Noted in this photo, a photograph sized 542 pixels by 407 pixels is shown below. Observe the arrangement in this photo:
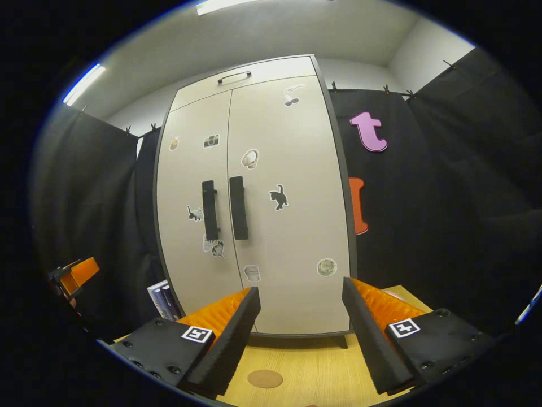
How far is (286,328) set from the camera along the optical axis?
0.379m

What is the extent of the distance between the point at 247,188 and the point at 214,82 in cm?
47.1

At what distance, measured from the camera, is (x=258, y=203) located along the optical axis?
1.298ft

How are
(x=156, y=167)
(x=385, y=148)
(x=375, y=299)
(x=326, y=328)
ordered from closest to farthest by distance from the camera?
(x=375, y=299) < (x=326, y=328) < (x=156, y=167) < (x=385, y=148)

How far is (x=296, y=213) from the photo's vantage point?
375 millimetres

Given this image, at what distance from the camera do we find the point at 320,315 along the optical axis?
1.175 feet

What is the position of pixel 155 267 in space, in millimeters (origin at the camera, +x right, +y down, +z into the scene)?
(-816, 478, 988)

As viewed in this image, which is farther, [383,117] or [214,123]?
[383,117]

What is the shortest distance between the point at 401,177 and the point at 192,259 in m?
0.999

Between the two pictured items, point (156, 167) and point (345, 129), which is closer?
point (156, 167)

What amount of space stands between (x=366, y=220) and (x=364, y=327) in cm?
83.0

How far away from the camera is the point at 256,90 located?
1.396 ft

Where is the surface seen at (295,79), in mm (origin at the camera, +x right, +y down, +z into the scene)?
(55, -408, 403)

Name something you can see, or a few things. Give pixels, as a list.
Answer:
- round brown disc (265, 378)
- wooden table (305, 367)

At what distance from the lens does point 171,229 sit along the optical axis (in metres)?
0.455

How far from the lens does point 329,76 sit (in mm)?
1024

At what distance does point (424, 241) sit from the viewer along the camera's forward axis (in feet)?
2.265

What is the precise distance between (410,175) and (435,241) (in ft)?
1.470
